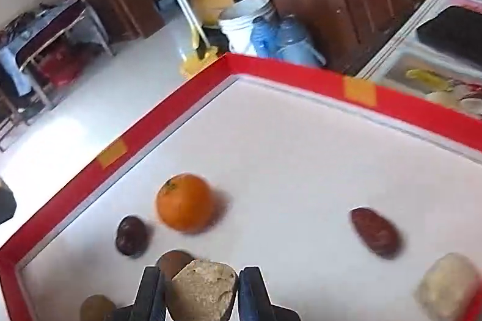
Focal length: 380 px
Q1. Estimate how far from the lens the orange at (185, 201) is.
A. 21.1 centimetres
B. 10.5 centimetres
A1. A. 21.1 centimetres

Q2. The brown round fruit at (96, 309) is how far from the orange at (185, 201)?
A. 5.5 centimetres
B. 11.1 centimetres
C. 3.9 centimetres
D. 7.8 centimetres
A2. D. 7.8 centimetres

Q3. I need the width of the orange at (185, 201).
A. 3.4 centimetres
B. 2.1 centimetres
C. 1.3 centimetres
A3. A. 3.4 centimetres

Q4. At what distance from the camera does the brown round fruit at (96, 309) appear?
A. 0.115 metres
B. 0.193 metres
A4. B. 0.193 metres

